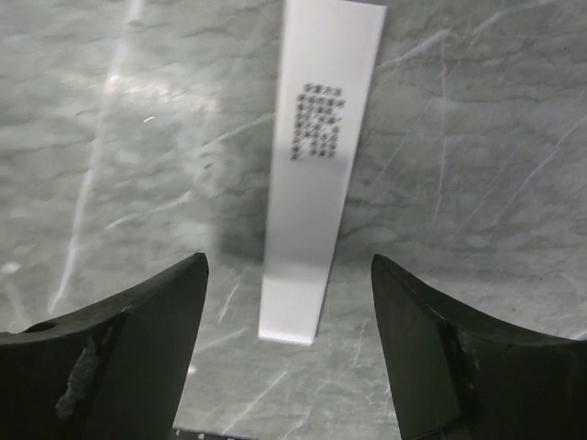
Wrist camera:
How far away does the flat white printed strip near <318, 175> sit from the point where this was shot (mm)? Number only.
135
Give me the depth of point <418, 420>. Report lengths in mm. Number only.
90
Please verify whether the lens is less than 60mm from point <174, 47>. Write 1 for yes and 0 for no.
0
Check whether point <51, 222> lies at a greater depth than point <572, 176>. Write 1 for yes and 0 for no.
1
